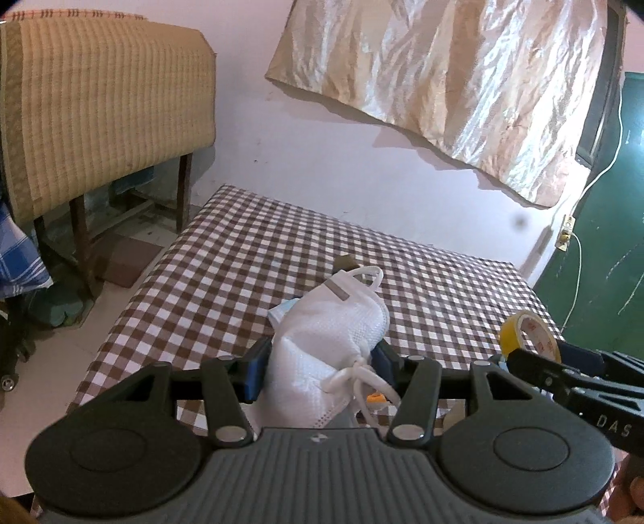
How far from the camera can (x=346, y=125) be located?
90.2 centimetres

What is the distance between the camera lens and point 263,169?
1.017 metres

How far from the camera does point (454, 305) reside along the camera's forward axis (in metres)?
0.481

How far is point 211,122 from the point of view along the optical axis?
79.5 centimetres

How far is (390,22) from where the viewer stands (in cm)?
67.2

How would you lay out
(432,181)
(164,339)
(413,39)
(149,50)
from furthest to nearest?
(432,181)
(413,39)
(149,50)
(164,339)

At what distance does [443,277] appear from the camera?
0.548 meters

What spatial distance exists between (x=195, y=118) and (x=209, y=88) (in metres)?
0.109

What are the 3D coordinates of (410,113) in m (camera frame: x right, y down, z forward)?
(0.276, -0.512, 0.830)

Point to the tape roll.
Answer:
(529,336)

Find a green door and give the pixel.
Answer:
(603,225)

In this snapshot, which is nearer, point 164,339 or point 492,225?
point 164,339

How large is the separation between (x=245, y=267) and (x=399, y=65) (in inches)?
31.74

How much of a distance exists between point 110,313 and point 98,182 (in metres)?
0.385

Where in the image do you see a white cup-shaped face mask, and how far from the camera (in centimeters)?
[334,330], 11.9 centimeters

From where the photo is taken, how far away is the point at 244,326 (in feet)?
1.077

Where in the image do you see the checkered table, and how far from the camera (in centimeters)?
(249,274), 40.4 centimeters

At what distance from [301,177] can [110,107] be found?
2.288 ft

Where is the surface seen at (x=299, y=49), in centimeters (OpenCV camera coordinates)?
(-7.7, -68.3, 72.1)

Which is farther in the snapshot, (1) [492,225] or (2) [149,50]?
(1) [492,225]

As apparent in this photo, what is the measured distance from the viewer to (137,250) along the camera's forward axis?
921 millimetres
